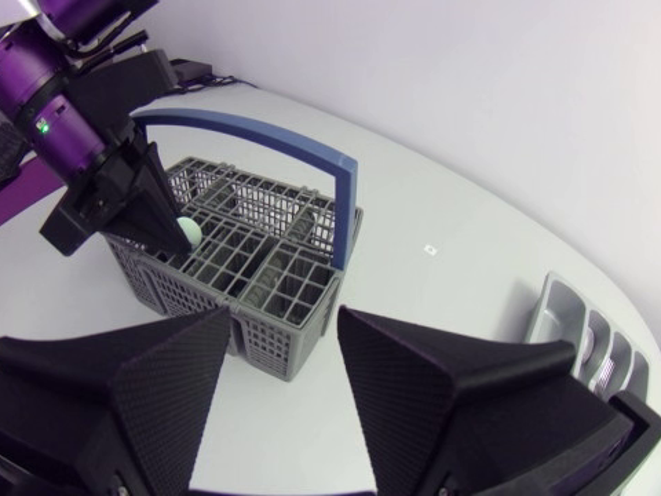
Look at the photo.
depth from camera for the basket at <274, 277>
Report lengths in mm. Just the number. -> 242
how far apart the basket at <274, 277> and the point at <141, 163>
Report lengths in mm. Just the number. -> 132
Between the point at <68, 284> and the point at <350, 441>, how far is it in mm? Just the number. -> 399
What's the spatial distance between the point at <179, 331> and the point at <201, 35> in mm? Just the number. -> 1176
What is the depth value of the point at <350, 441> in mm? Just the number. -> 258
